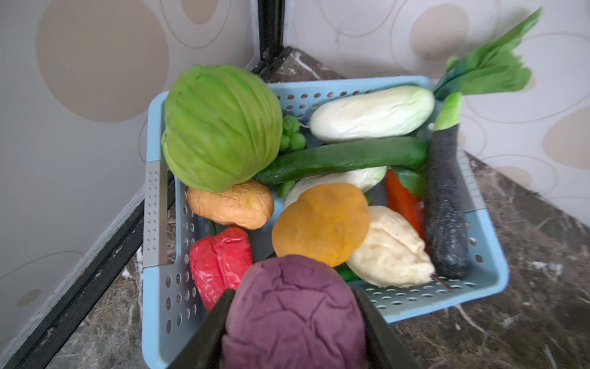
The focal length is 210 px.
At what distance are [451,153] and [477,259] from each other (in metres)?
0.097

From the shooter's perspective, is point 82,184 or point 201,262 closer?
point 201,262

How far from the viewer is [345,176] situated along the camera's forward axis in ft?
0.725

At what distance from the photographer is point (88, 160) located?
19.9 cm

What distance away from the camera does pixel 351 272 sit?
0.226 metres

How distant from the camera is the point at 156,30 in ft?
0.637

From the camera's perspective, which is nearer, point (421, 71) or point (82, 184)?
point (82, 184)

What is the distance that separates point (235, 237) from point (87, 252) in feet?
0.717

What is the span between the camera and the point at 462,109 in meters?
0.289

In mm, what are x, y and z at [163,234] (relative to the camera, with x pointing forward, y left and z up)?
(162, 101, -36)

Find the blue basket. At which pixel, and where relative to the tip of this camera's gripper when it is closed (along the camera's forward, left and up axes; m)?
[491, 278], offset (0.089, -0.178, -0.027)

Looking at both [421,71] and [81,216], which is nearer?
[81,216]

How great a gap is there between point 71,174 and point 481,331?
46.8cm

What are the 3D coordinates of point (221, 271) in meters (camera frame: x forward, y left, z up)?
(0.177, 0.061, -0.070)

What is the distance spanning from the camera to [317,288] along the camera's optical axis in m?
0.070

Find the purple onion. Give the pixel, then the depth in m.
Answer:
[293, 319], 0.063 m

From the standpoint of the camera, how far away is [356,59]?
313 mm

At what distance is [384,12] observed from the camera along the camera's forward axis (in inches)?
9.88

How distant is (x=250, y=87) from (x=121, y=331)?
254mm
